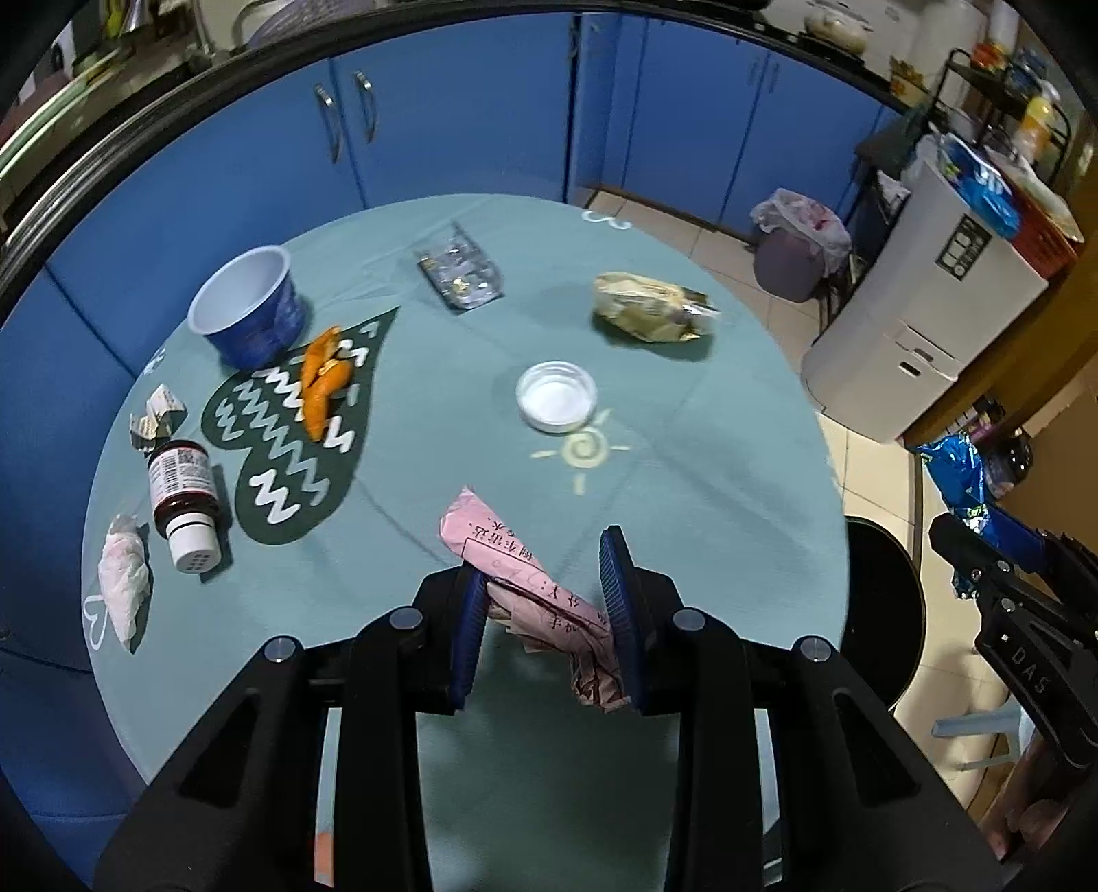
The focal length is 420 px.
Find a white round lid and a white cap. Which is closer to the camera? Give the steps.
White round lid: at (554, 394), depth ≈ 22.3 cm
White cap: at (192, 534), depth ≈ 15.4 cm
Compare the depths: 15.4 < 22.3
Answer: white cap
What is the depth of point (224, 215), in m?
0.29
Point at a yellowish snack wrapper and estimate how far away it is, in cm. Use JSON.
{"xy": [653, 311], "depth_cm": 22.4}
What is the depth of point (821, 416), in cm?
96.2
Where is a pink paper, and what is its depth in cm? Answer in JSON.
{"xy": [539, 611], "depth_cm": 10.5}
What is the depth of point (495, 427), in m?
0.22
